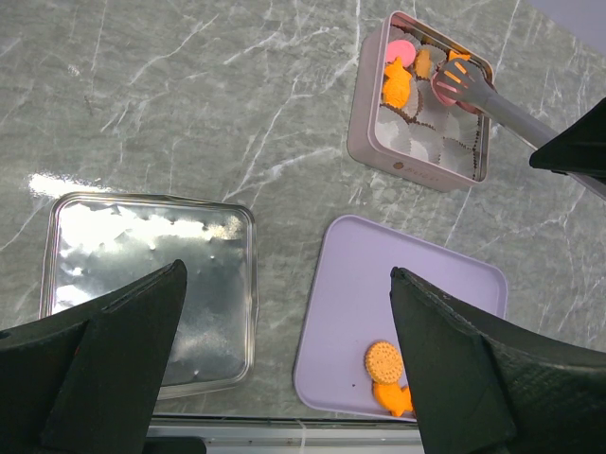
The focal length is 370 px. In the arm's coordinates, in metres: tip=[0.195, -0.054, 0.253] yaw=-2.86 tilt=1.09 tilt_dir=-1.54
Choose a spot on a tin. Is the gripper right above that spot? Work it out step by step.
Tin: at (417, 172)
Where the gripper would land: (190, 278)
Offset right in the picture ≈ 0.267 m
Offset up in the picture ≈ 0.138 m
Picture right, in the arm's axes = (cos(yaw), sin(yaw)) = (cos(-2.86), sin(-2.86)) = (-0.961, -0.278)
Picture up, in the arm's axes = (-sin(yaw), cos(yaw)) = (0.278, -0.961)
Move = offset right * picture right + offset up * picture up = 0.267 * (-0.961, -0.278) + 0.138 * (0.278, -0.961) = (-0.218, -0.207) m
Target = tip + move = (0.195, -0.054) + (-0.218, -0.207) = (-0.023, -0.261) m
Length of the move = sqrt((-0.218)^2 + (-0.207)^2) = 0.301 m
Lined up (within 0.02 m)? 0.301 >= 0.02, so no
